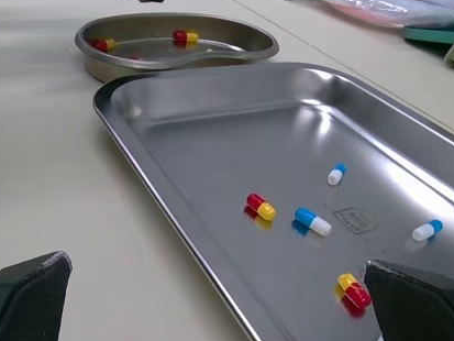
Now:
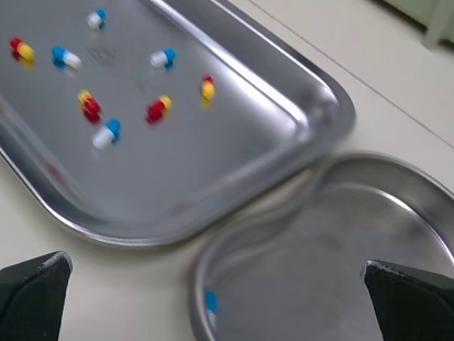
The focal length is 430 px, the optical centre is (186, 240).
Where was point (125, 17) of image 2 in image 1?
[365, 172]
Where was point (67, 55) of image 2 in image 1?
[315, 220]
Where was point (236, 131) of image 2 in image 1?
out of view
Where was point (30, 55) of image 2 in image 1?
[271, 216]
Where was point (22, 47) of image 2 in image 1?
[264, 207]
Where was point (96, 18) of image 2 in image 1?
[336, 173]
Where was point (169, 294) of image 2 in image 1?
out of view
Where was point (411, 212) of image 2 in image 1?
out of view
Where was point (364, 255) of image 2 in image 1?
out of view
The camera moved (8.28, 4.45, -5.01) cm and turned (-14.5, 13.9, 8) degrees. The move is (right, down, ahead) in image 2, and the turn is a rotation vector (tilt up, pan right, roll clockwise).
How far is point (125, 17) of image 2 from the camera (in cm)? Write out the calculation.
Same point in image 1: (365, 172)
Lens distortion: small
With the camera's turn undone = (365, 172) rotated by (14.5, -13.9, -8) degrees = (242, 44)
Shift in x = 242 - 125 = 117 px
Pixels from centre = 242 - 186 = 56 px
Depth = (focal length * move right - pixels from centre * move ahead) / shift = (430 * 8.28 - 56 * (-5.01)) / 117 = (3560.4 - (-280.56)) / 117 = 3840.96 / 117 = 32.8 cm
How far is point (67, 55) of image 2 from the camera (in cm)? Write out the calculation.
Same point in image 1: (315, 220)
Lens distortion: small
With the camera's turn undone = (315, 220) rotated by (14.5, -13.9, -8) degrees = (199, 99)
Shift in x = 199 - 67 = 132 px
Pixels from centre = 199 - 186 = 13 px
Depth = (focal length * move right - pixels from centre * move ahead) / shift = (430 * 8.28 - 13 * (-5.01)) / 132 = (3560.4 - (-65.13)) / 132 = 3625.53 / 132 = 27.5 cm
